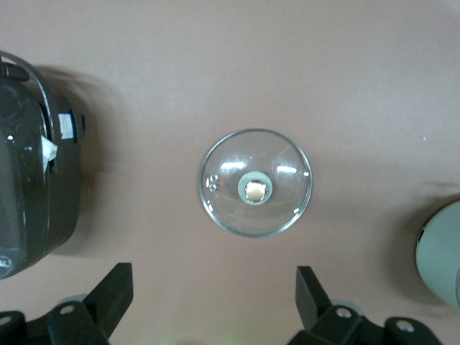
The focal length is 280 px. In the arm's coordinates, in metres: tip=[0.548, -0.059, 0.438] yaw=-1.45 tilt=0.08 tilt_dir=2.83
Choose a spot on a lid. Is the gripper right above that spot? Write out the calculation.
Lid: pixel (256, 176)
Spot straight below the gripper: (234, 172)
Error right in the picture: about 0.045 m
Error up in the picture: about -0.003 m
Picture right, in the arm's axes = (cos(yaw), sin(yaw)) = (cos(-1.45), sin(-1.45)) = (0.121, -0.993)
Picture up, in the arm's axes = (-sin(yaw), cos(yaw)) = (0.993, 0.121)
Move = error right * picture right + error up * picture up = 0.045 * (0.121, -0.993) + (-0.003) * (0.993, 0.121) = (0.002, -0.045) m
Target = tip + move = (0.548, -0.059) + (0.002, -0.045) = (0.550, -0.104) m
Distance to move = sqrt(0.002^2 + (-0.045)^2) = 0.045 m
Lined up (within 0.02 m)? 0.045 >= 0.02, so no
